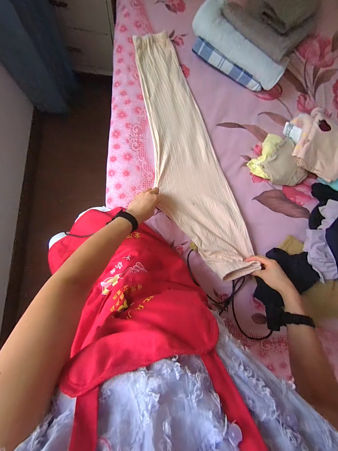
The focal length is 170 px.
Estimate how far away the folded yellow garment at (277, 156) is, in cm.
66.4
